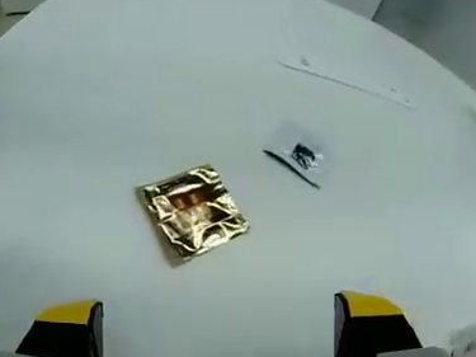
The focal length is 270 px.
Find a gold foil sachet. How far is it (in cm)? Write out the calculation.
Pixel: (192, 215)
Endpoints: (157, 227), (229, 191)
Apparent span = sqrt((229 - 157)^2 + (227 - 191)^2) = 80 px
Physical span ≈ 6.0 cm
Distance = focal length * physical span / apparent span = 270 * 6.0 / 80 = 20.2 cm
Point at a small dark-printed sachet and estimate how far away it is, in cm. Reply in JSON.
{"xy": [298, 159], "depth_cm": 24.1}
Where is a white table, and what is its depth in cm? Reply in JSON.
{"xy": [61, 99], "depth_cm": 22.9}
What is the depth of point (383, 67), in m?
0.469
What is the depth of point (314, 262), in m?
0.185
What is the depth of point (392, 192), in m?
0.247
